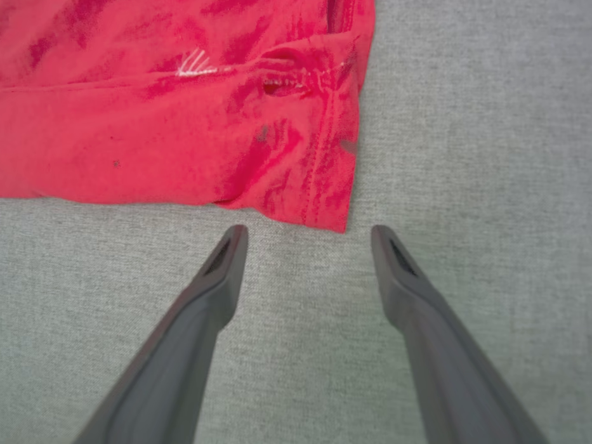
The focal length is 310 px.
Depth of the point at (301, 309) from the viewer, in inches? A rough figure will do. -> 5
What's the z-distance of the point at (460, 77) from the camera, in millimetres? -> 139
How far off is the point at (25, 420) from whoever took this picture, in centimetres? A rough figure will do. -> 16
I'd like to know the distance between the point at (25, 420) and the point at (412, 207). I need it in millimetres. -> 227
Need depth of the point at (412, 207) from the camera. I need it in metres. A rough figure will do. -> 0.14
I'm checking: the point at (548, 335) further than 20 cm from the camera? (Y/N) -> N
